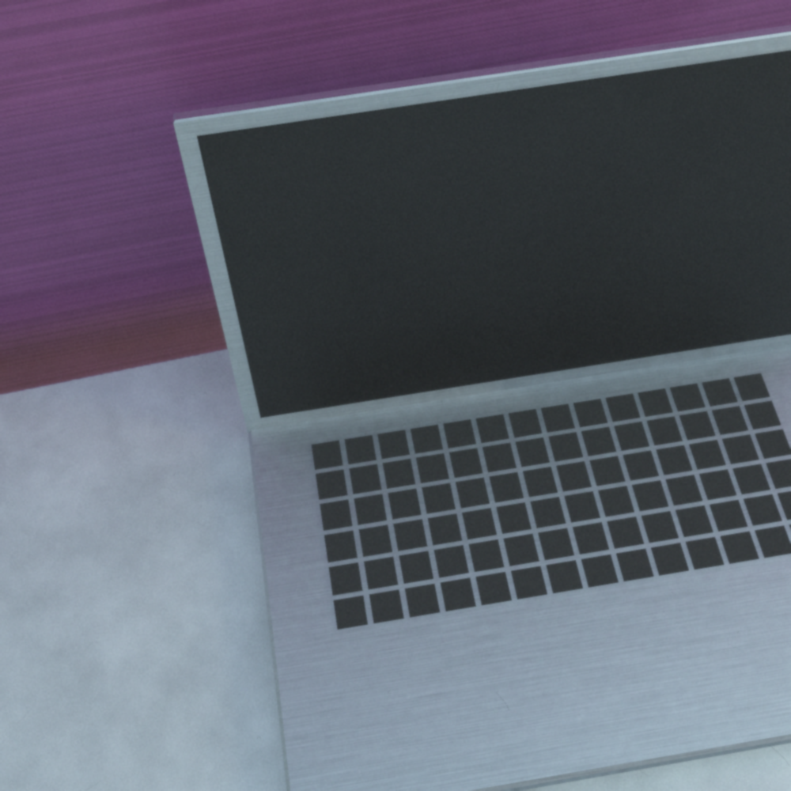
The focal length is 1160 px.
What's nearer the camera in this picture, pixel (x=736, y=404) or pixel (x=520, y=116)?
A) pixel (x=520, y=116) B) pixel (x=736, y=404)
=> A
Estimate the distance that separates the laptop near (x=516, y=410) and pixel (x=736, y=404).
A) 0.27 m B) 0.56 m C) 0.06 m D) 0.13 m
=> D
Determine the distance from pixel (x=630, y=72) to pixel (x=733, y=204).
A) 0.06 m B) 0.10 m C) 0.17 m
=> B
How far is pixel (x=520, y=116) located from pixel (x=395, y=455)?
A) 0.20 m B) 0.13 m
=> A
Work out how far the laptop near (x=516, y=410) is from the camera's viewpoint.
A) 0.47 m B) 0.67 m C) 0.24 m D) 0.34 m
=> B
